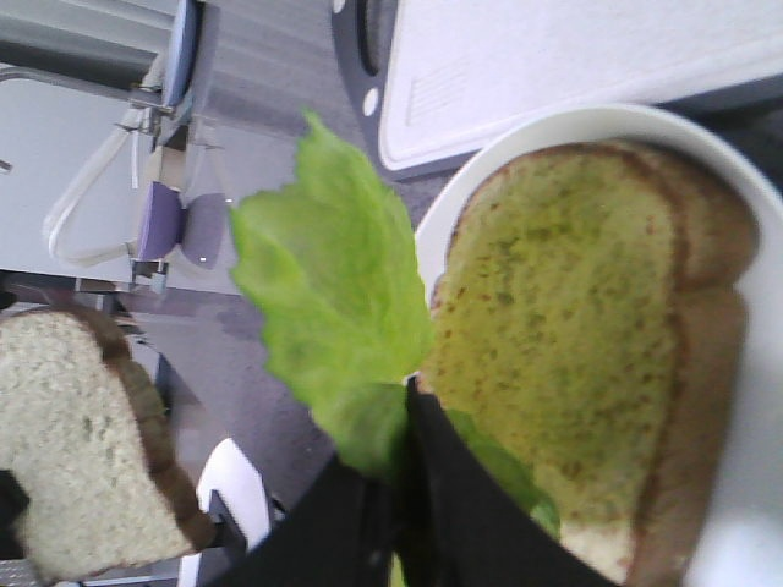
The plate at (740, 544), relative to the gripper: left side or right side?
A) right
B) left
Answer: A
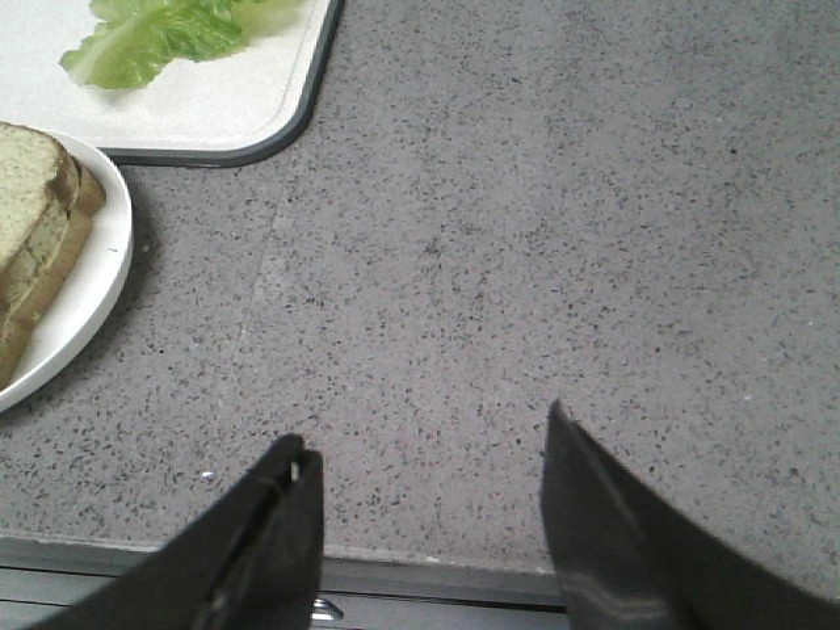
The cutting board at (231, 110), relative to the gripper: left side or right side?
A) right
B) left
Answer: B
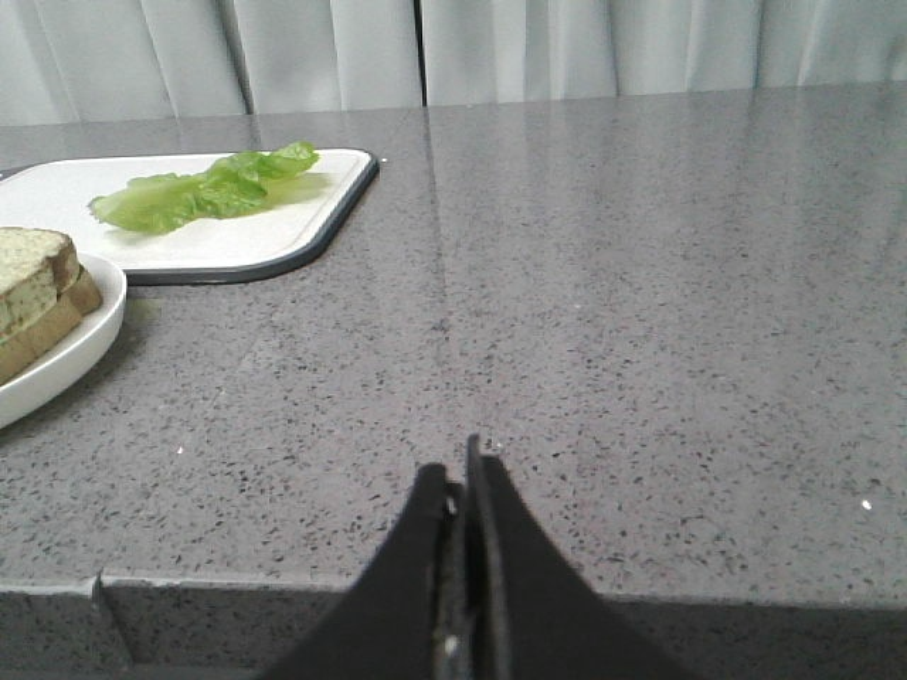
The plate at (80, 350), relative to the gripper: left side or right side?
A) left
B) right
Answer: A
